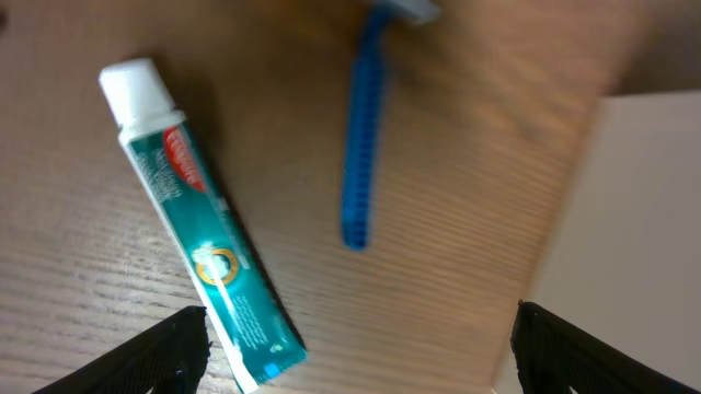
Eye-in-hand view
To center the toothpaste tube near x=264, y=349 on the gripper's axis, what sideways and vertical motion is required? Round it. left: 4 cm; down: 6 cm
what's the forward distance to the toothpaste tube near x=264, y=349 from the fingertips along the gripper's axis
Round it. roughly 4 cm
